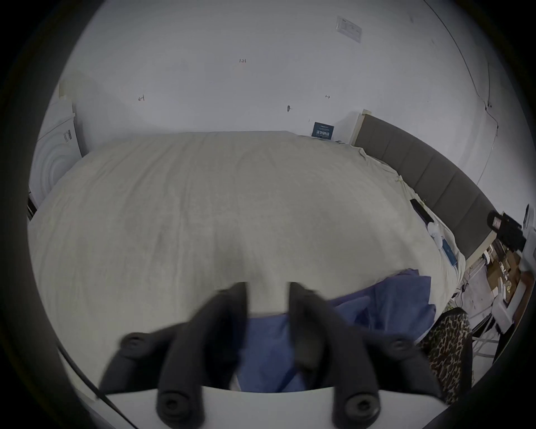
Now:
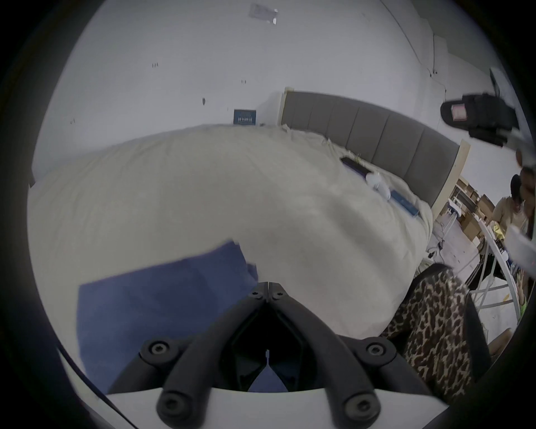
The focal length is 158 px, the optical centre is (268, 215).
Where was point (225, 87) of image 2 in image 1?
[309, 99]
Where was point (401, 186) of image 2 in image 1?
[450, 237]
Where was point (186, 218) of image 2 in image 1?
[331, 254]
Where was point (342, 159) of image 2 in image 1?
[411, 201]
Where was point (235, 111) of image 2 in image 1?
[315, 123]
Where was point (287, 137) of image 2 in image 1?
[368, 167]
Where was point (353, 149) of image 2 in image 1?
[420, 194]
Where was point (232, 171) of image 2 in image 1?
[346, 208]
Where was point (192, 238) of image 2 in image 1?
[340, 272]
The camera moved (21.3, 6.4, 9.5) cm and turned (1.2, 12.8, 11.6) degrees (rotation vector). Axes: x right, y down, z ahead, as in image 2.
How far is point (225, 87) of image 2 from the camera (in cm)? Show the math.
Match in image 1: (309, 99)
Lens distortion: too large to triangulate
Depth by eye ≈ 82.1 cm
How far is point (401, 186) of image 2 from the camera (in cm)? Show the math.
Match in image 1: (450, 237)
Lens distortion: too large to triangulate
Depth by eye ≈ 46.0 cm
